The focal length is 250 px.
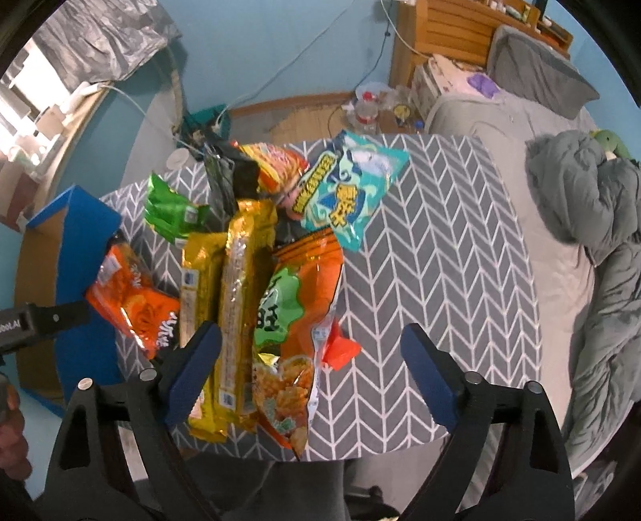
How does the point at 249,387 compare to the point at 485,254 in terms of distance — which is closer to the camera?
the point at 249,387

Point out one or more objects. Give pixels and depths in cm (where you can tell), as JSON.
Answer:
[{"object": "wooden shelf", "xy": [449, 40]}, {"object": "teal bag", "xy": [349, 196], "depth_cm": 25.2}, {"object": "grey chevron table", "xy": [441, 261], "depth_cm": 24.7}, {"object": "grey duvet", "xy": [601, 249]}, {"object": "orange-and-green cracker bag", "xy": [297, 317], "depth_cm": 15.3}]

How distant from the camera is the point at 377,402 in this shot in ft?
0.698

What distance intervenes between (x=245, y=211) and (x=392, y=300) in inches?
6.66

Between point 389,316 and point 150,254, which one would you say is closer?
point 389,316

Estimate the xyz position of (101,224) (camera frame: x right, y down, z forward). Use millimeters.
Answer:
(-304, -51, 262)

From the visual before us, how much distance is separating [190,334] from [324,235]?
0.480ft

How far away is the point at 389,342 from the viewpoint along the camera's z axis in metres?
0.230

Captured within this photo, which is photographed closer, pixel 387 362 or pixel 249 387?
pixel 249 387

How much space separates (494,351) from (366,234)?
0.208 metres

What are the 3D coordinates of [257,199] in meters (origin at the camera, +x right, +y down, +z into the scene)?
(-0.053, -0.060, 0.241)

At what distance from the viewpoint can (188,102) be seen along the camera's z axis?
1058 millimetres

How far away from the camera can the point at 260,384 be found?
0.152 meters

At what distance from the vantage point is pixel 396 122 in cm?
87.5

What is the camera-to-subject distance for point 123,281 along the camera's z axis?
19.9cm

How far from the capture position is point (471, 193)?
0.264 meters

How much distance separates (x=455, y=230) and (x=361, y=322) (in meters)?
0.155

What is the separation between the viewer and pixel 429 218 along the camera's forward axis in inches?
10.31
